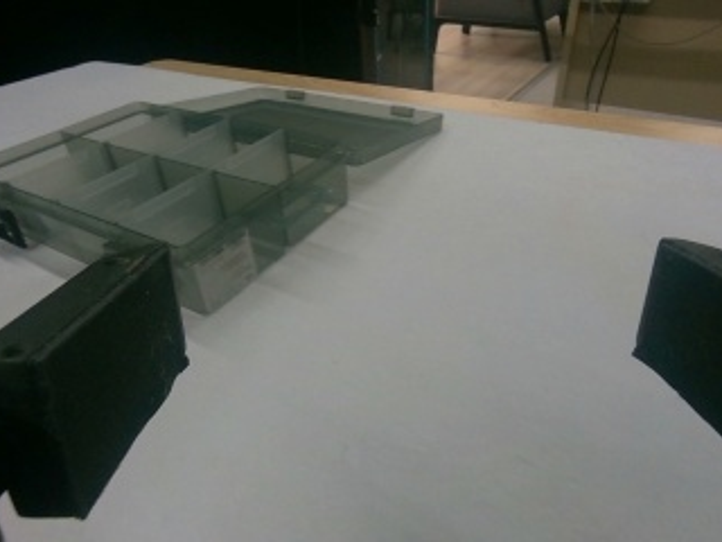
Which object has the greater depth, the spot at column 628, row 28 or the spot at column 490, row 39? Use a full sentence.
Measured from the camera, the farther of the spot at column 628, row 28 and the spot at column 490, row 39 is the spot at column 490, row 39.
what is distance of the spot at column 655, row 77 to the camera
No need to be exact. Use a full sentence.
The spot at column 655, row 77 is at a depth of 121 cm.
Less than 13 cm between the lens and the spot at column 73, row 256?
no
